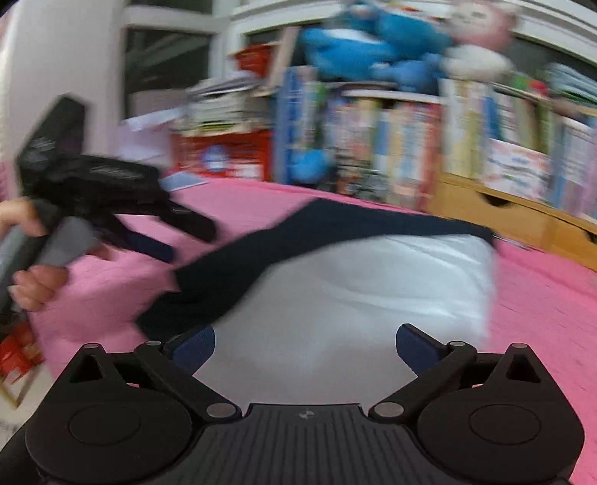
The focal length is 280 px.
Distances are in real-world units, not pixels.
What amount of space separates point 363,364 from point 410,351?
6.1cm

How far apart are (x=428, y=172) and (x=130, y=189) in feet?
1.660

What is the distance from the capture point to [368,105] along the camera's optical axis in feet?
1.736

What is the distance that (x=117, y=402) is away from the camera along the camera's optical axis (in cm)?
4.9

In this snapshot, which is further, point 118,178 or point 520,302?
point 520,302

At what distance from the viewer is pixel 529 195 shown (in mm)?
383

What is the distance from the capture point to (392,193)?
0.559 m

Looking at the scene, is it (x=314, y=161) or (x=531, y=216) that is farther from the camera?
(x=314, y=161)

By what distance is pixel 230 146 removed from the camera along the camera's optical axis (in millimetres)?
676

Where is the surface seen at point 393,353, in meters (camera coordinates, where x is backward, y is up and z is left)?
(-0.164, -0.070, -0.060)

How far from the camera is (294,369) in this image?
162mm

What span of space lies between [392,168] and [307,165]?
7.05 inches

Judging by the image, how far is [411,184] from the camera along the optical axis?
526 millimetres

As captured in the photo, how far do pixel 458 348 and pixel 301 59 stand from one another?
2.184 feet

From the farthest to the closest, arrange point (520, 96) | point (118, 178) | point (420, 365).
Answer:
point (520, 96)
point (118, 178)
point (420, 365)

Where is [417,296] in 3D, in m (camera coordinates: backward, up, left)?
(-0.206, -0.041, -0.093)

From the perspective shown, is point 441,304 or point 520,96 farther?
point 520,96

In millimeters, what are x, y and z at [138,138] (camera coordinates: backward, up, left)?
(-676, 300, 451)

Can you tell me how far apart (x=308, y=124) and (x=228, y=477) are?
622 mm

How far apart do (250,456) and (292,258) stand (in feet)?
0.672

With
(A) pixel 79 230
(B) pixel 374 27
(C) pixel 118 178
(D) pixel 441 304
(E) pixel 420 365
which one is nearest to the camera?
(E) pixel 420 365

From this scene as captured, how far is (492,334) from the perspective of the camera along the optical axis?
0.223 meters

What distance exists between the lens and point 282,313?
197mm
